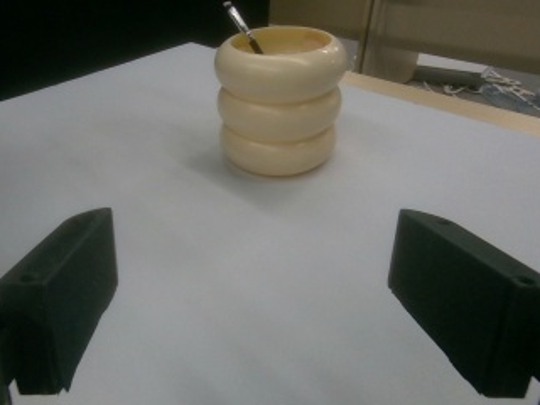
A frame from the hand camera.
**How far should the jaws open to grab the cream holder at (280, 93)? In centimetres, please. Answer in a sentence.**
A gripper closing on the cream holder at (280, 93) needs an opening of about 9.4 centimetres.

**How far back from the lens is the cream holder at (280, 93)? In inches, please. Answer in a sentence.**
Along the camera's viewing axis, the cream holder at (280, 93) is 10.2 inches out.

